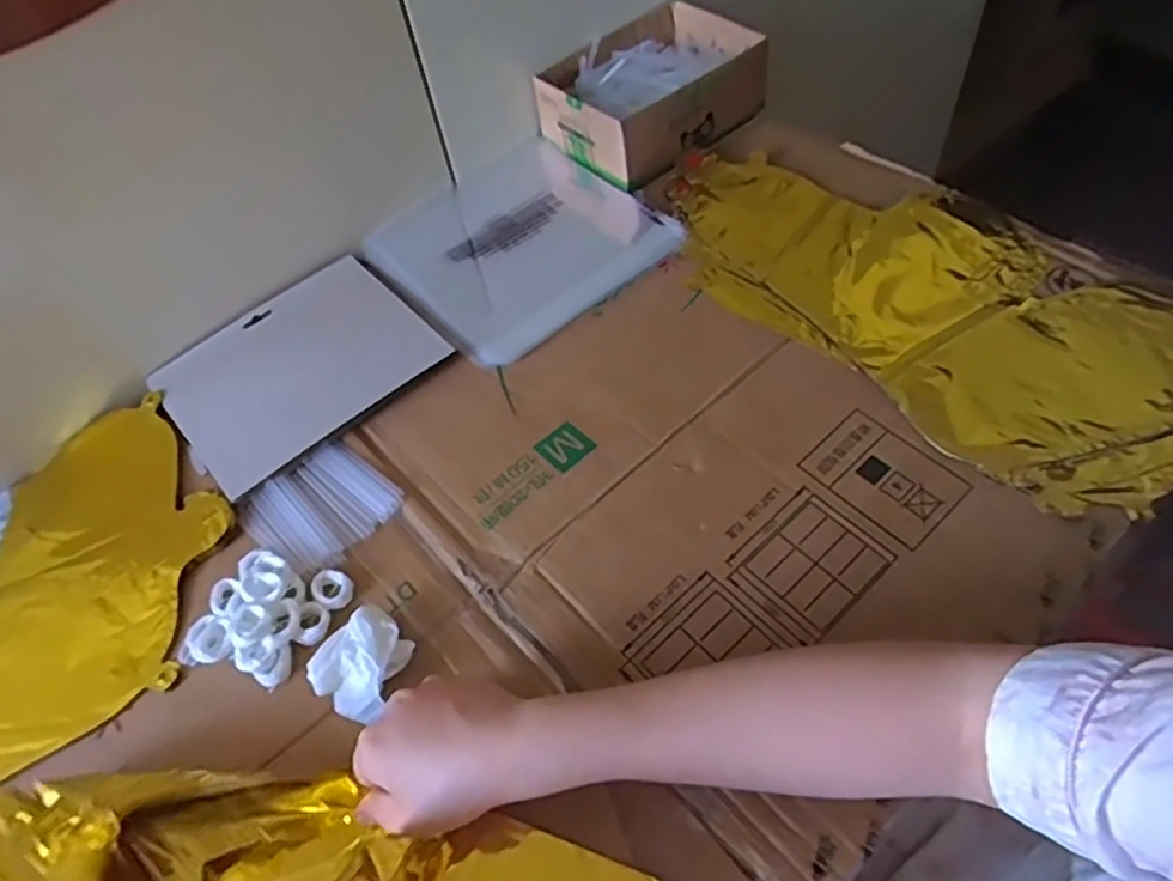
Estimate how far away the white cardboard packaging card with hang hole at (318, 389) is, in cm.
61.0
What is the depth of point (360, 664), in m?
0.442
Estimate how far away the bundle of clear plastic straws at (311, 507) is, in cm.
53.4
